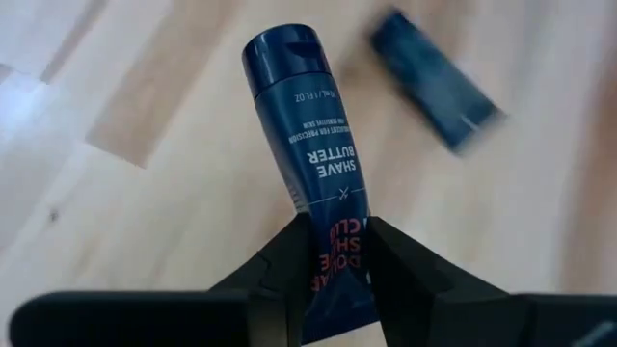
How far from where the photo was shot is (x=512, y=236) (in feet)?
0.64

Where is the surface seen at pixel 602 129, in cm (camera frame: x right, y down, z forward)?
(20.2, -3.1, 21.5)

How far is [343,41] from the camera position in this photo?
0.751 ft

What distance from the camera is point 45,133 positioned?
20.6cm

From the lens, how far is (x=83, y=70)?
21.9 centimetres

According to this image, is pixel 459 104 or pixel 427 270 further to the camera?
pixel 459 104

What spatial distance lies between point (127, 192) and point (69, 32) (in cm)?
13.3

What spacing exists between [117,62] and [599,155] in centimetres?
33.8

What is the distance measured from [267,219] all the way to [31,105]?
0.589ft

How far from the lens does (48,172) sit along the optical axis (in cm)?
19.9

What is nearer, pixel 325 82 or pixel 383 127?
pixel 325 82

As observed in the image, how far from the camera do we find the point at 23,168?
20.0cm

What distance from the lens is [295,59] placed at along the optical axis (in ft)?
0.31

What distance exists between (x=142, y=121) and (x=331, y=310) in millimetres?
182

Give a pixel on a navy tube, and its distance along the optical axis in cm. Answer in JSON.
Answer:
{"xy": [308, 136], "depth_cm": 9.5}

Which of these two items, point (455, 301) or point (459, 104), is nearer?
point (455, 301)

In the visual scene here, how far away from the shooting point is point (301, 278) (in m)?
0.08

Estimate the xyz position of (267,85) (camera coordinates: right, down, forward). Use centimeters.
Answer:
(-1.3, -2.8, 9.7)
